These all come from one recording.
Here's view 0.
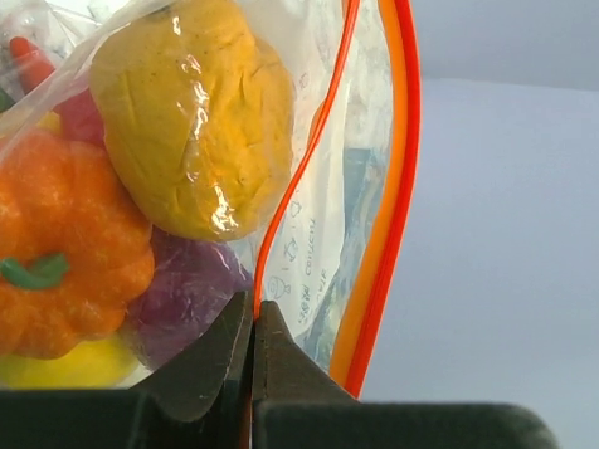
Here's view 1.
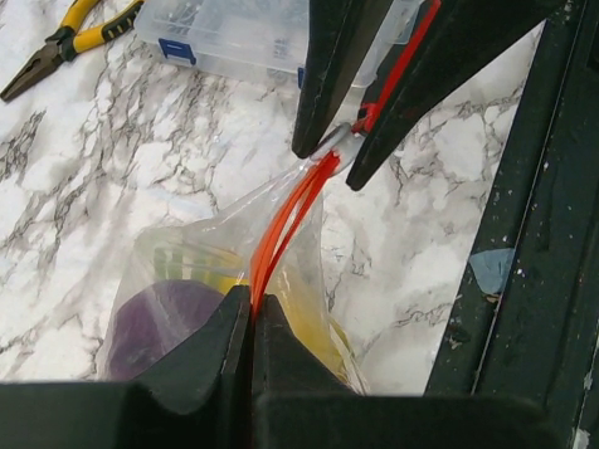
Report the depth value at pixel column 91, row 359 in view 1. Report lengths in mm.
342 mm.

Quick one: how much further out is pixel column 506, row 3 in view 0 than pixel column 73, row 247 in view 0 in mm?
653 mm.

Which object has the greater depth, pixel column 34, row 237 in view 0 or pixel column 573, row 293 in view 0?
Pixel column 573, row 293 in view 0.

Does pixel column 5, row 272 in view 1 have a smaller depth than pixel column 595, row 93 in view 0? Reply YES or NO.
YES.

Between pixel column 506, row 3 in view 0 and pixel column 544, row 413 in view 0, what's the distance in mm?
660 mm.

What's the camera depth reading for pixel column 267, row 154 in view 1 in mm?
397 mm.

